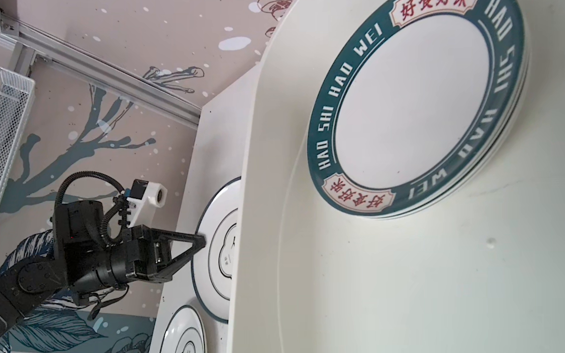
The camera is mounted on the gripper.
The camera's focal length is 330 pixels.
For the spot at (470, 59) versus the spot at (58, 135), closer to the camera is the spot at (470, 59).
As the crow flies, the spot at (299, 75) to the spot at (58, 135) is 54.5cm.
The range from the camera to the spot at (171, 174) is 77.3cm.
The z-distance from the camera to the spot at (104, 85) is 70.0cm.
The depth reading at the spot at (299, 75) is 36.9cm.
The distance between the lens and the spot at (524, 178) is 21.7cm.
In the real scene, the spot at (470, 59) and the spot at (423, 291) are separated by 15.1cm, point to point.
